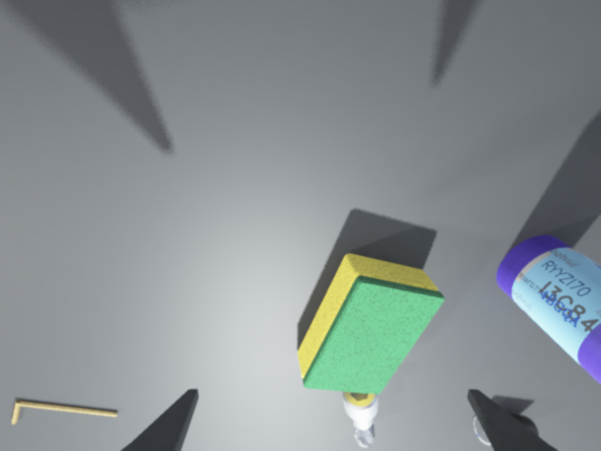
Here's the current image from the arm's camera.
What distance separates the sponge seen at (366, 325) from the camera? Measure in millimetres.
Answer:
Roughly 188 millimetres.
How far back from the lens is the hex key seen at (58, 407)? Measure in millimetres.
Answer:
215 millimetres or so.
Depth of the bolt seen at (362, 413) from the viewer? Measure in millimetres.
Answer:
Looks like 236 millimetres.
